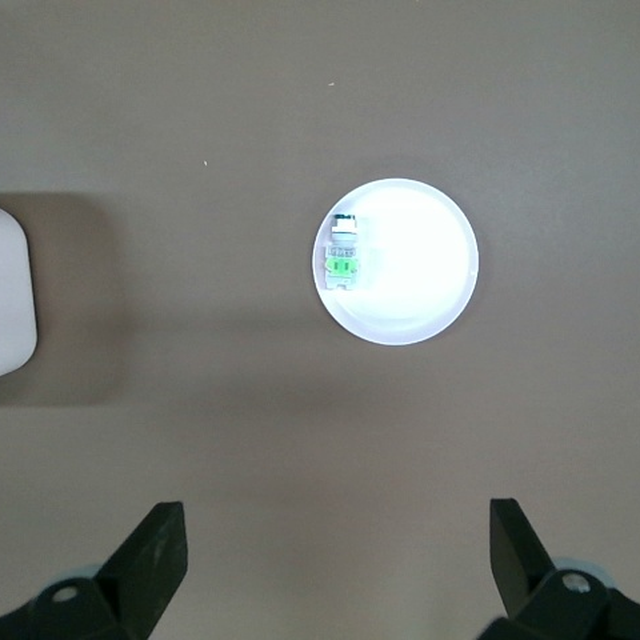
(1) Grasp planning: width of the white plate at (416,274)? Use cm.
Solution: 18.6 centimeters.
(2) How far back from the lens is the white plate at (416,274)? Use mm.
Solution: 587 millimeters.
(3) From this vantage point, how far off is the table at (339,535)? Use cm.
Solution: 64.0 centimeters.
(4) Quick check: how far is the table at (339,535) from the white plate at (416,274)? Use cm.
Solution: 33.7 centimeters.
